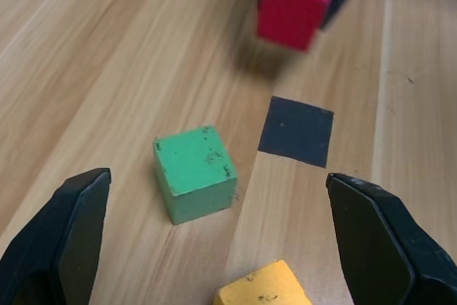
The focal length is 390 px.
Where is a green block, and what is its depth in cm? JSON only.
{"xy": [197, 177], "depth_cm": 21.5}
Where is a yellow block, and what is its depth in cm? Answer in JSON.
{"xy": [271, 290], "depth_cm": 18.3}
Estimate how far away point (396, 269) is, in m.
0.082
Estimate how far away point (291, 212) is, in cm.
24.6
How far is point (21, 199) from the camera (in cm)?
24.8
